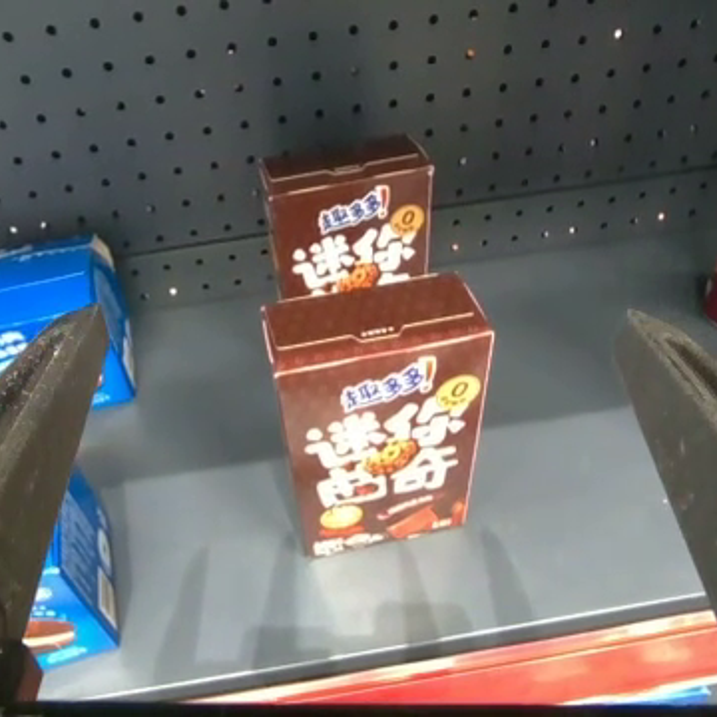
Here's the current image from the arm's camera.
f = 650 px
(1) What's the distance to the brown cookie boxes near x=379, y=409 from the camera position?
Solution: Roughly 30.0 centimetres from the viewpoint.
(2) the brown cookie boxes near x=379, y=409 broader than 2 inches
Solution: Yes
